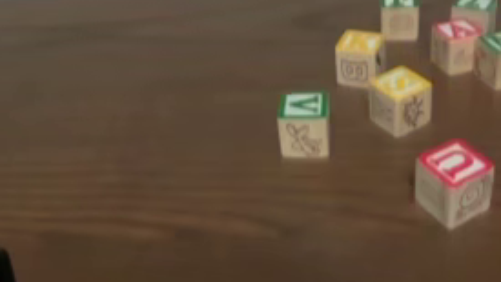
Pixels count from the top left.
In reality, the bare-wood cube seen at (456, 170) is 0.046 meters wide.
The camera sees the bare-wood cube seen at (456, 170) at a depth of 0.308 meters.
